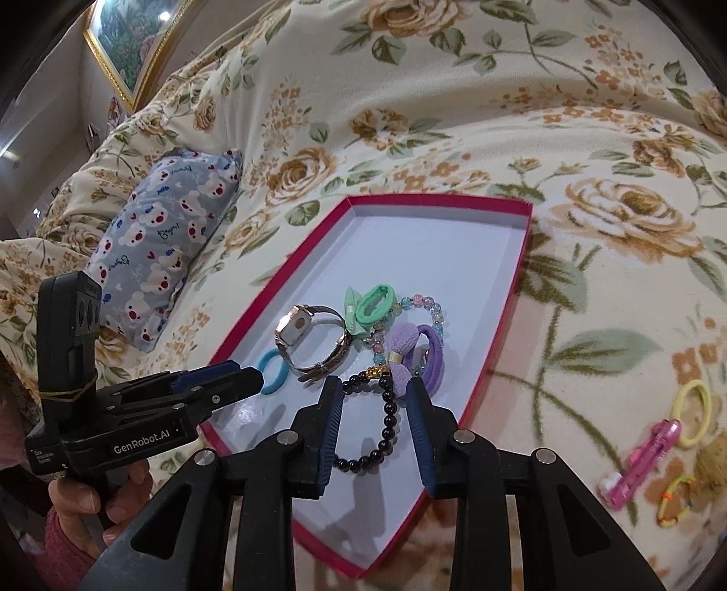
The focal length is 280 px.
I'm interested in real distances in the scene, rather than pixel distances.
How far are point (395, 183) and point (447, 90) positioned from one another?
0.19m

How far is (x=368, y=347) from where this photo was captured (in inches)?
8.09

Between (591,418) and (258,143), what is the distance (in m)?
0.71

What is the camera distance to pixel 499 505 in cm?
5.0

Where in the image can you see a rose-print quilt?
(614, 218)

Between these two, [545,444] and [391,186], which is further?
[391,186]

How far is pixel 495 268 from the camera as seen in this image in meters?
0.20

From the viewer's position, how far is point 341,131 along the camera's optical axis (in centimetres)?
43.2

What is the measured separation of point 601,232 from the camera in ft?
0.53

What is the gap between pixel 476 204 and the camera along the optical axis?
229mm

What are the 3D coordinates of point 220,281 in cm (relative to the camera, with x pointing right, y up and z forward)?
(-26.2, 5.3, 44.3)

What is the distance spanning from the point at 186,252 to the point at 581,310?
72.5cm

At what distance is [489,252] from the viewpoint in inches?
8.39

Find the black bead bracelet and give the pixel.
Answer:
[386, 427]

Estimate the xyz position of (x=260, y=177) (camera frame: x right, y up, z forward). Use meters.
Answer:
(-0.249, 0.307, 0.553)

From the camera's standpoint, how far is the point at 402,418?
6.32 inches

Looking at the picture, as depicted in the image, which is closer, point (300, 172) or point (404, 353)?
point (404, 353)

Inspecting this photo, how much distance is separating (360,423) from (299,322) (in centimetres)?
10.3
